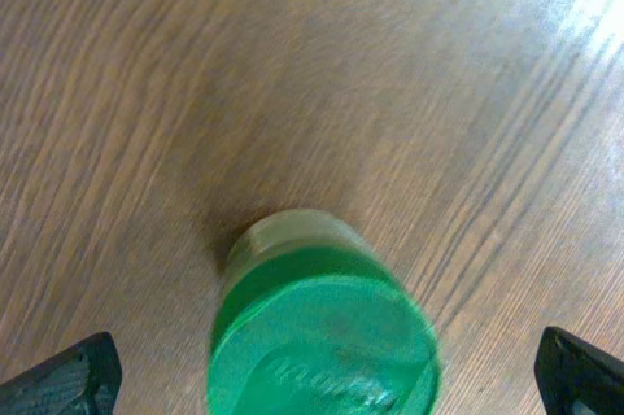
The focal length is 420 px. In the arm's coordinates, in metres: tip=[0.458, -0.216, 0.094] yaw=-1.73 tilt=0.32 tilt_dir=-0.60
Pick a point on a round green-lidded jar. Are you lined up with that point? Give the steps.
Round green-lidded jar: pixel (324, 365)
Spot straight below the gripper: (318, 325)
Offset right in the picture ≈ 0.002 m
Offset up in the picture ≈ -0.012 m
Picture right, in the arm's axes = (cos(yaw), sin(yaw)) = (cos(-1.73), sin(-1.73)) = (-0.159, -0.987)
Picture up, in the arm's axes = (-sin(yaw), cos(yaw)) = (0.987, -0.159)
Move = offset right × picture right + offset up × picture up = 0.002 × (-0.159, -0.987) + (-0.012) × (0.987, -0.159) = (-0.012, 0.000) m
New position = tip + move = (0.458, -0.216) + (-0.012, 0.000) = (0.446, -0.216) m
Distance to move = √((-0.012)² + 0.000²) = 0.012 m
Lined up (within 0.02 m)? 0.012 < 0.02, so yes
